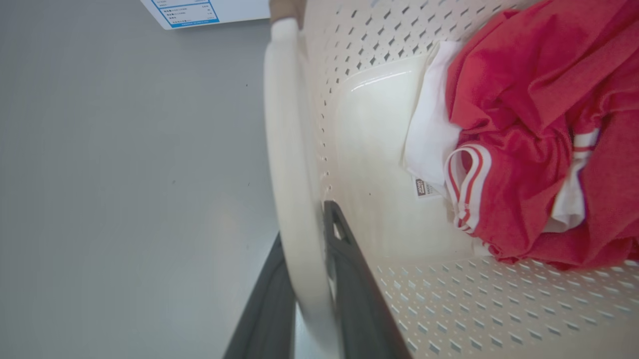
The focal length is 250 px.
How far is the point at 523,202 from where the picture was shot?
0.572 ft

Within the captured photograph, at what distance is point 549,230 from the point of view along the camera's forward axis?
179mm

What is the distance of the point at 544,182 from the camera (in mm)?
173
